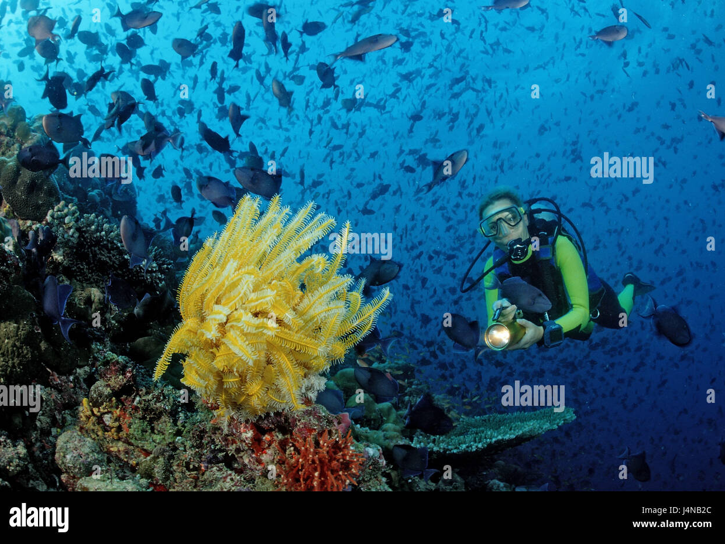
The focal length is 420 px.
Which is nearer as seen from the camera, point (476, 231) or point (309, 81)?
point (476, 231)

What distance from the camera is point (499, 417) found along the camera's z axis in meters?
6.64

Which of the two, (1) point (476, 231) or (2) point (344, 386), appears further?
(1) point (476, 231)

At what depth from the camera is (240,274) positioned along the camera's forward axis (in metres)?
2.85

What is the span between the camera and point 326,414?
11.4ft

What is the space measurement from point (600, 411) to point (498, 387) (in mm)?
8225

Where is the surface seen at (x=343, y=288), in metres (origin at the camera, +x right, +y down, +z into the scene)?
(-0.15, 0.13, 3.32)

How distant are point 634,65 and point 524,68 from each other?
3.63m

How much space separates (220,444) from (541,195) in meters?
18.9

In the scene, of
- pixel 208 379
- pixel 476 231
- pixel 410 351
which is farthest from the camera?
pixel 476 231

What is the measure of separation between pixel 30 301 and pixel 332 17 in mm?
15306

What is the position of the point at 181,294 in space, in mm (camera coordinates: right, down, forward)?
(-1338, 169, 3125)

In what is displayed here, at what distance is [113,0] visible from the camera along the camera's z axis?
12359 millimetres

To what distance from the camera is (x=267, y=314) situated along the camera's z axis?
2860 mm

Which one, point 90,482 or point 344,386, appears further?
point 344,386

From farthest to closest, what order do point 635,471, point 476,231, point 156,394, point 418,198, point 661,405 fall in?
point 661,405, point 418,198, point 476,231, point 635,471, point 156,394

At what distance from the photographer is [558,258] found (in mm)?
5590

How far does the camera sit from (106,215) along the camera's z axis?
5948mm

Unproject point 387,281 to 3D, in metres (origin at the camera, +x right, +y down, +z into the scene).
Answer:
(0.32, 0.12, 5.47)

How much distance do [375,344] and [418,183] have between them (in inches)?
542

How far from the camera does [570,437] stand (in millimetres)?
12050

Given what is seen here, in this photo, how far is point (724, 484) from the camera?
12195 mm

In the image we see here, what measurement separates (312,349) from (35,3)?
8986 millimetres
